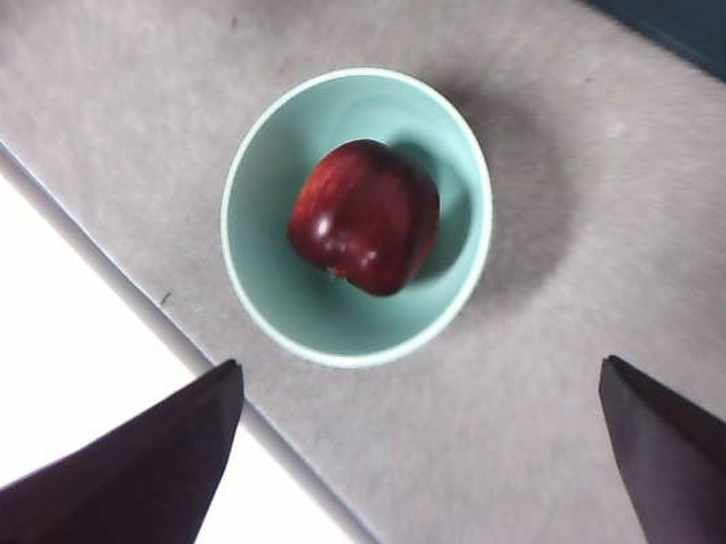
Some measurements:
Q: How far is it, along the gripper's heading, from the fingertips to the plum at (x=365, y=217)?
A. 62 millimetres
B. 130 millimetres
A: B
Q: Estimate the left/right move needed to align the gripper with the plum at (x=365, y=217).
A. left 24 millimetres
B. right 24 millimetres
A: A
